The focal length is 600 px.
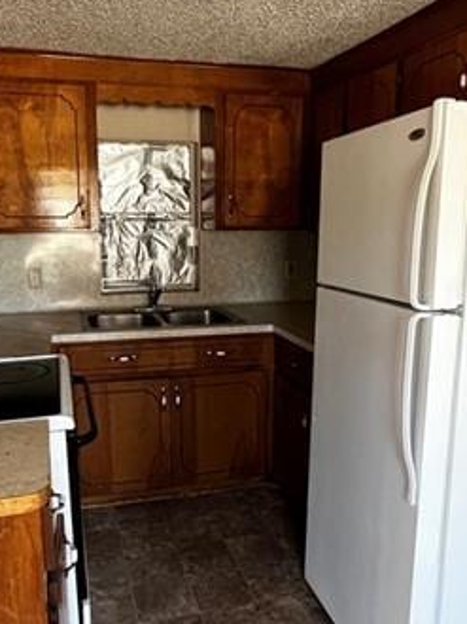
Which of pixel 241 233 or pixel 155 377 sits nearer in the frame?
pixel 155 377

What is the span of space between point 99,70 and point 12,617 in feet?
8.34

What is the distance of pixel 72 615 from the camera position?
1.75m

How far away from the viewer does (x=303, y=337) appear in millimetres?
2800

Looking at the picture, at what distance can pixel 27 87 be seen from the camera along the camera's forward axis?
291cm

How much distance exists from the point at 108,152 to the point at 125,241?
1.62 feet

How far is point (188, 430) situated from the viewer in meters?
3.08

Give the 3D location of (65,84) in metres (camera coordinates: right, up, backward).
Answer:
(-0.83, 1.12, -2.95)

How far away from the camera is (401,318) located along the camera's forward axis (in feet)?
5.47

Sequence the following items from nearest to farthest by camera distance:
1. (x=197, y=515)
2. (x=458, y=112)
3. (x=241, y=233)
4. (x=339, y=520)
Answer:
1. (x=458, y=112)
2. (x=339, y=520)
3. (x=197, y=515)
4. (x=241, y=233)

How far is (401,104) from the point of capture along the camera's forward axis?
258cm

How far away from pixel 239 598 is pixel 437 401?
4.24ft

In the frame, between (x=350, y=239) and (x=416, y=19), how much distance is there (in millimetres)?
1120

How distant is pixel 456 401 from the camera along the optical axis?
1.59 metres

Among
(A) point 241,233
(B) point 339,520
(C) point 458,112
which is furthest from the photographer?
(A) point 241,233

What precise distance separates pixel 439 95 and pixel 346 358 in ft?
3.67

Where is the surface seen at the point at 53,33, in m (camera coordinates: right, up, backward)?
(-0.79, 1.21, -2.62)

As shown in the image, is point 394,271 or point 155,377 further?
point 155,377

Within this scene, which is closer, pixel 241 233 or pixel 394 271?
pixel 394 271

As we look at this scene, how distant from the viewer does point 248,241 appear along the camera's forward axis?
365 centimetres

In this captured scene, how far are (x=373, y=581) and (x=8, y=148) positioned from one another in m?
2.48

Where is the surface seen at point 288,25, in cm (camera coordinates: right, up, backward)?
(22, 119, -255)

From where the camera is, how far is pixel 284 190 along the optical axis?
342 cm
